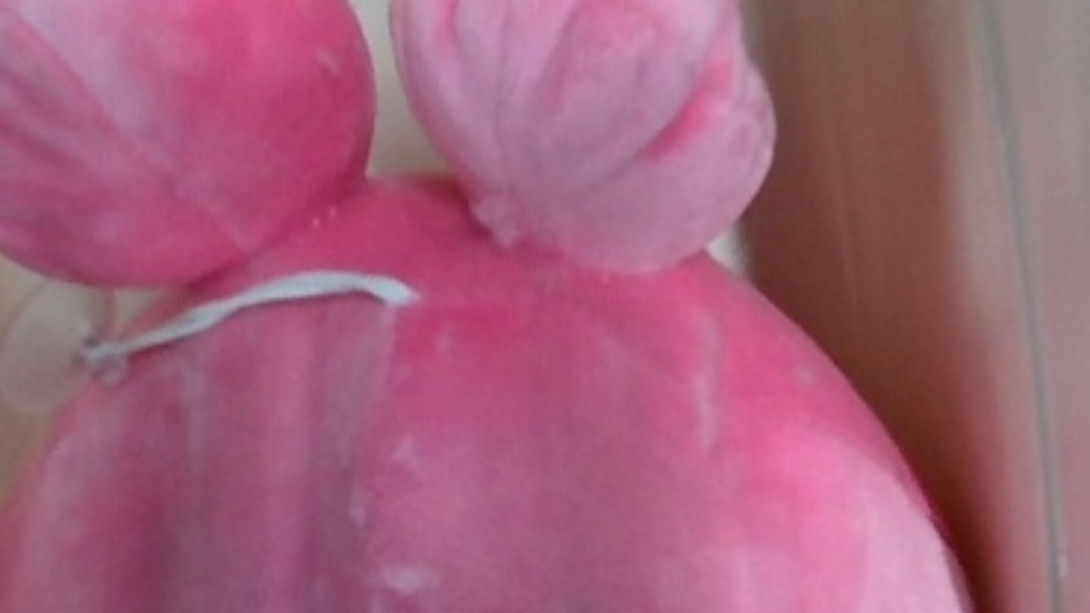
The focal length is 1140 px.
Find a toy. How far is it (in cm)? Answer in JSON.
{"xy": [505, 543], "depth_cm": 16.6}
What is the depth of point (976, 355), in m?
0.193
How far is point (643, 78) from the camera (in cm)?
16.4
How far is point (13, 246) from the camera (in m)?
0.176
